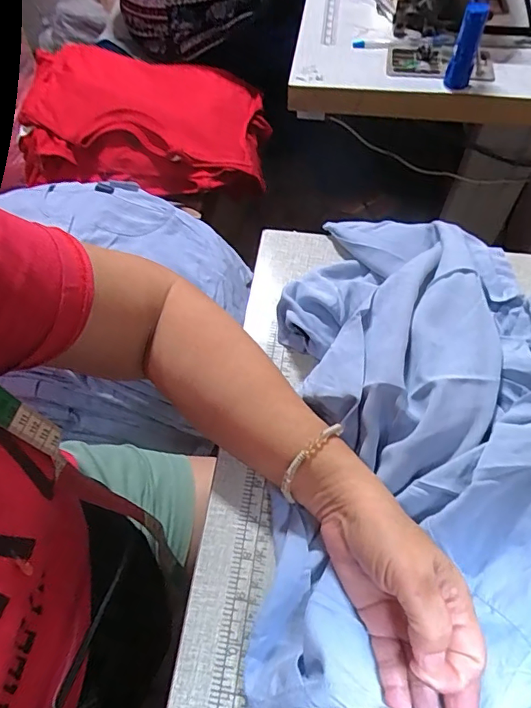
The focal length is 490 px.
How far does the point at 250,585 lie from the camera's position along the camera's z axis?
0.331m

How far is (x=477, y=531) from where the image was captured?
0.312 m

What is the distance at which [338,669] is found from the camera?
0.274m

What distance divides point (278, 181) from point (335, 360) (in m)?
1.233

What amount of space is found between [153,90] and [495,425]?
91.7cm

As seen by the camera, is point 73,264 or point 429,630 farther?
point 73,264

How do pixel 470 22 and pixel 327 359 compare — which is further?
pixel 470 22

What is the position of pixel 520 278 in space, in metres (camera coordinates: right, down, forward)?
(0.249, -0.073, 0.481)

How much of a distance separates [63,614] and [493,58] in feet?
2.871

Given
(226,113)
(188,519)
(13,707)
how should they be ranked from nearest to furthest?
(13,707) < (188,519) < (226,113)

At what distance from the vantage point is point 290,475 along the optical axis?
323 millimetres

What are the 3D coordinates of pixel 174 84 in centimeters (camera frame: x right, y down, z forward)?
(-18.1, -53.7, 98.4)

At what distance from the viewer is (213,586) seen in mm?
331

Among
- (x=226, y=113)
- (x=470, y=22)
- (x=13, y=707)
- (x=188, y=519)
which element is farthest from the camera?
(x=226, y=113)

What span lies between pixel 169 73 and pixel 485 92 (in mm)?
635

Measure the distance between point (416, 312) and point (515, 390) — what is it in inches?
3.48

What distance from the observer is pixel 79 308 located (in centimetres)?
31.0

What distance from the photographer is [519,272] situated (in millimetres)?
488

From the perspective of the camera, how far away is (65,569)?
0.345 m

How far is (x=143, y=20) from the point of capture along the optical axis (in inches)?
42.07

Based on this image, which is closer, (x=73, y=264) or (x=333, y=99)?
(x=73, y=264)

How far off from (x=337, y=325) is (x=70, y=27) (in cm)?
166.5

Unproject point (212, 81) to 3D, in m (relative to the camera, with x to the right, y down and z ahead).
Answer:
(-0.108, -0.555, 1.006)
